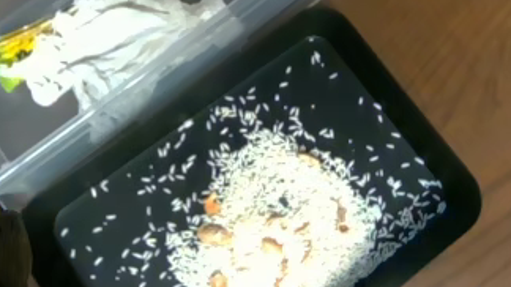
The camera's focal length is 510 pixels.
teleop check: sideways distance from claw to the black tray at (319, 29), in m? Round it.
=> right: 0.03
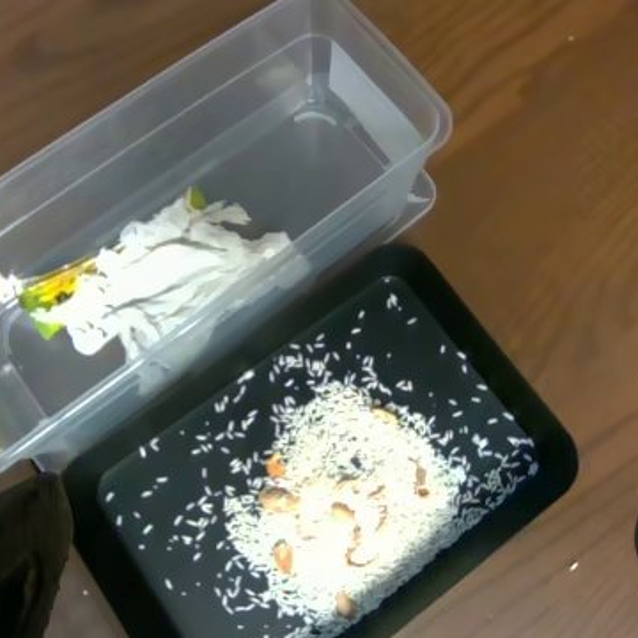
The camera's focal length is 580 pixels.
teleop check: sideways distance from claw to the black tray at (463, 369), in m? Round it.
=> right: 0.08
